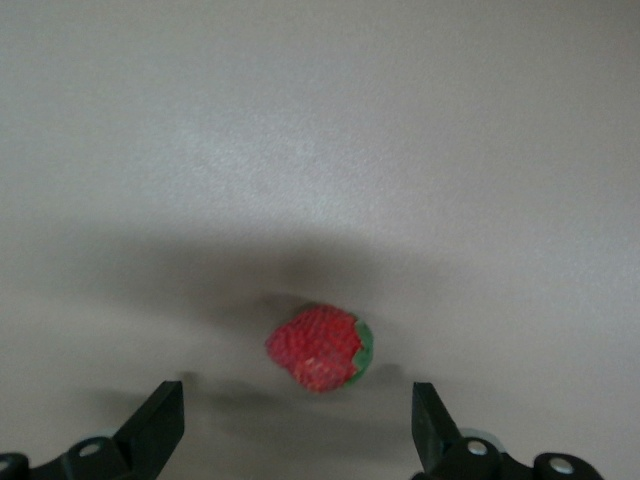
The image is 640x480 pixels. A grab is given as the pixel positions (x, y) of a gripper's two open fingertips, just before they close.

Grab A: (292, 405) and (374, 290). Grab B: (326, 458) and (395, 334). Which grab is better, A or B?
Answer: A

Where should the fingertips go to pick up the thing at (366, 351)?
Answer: [[241, 368], [393, 317]]

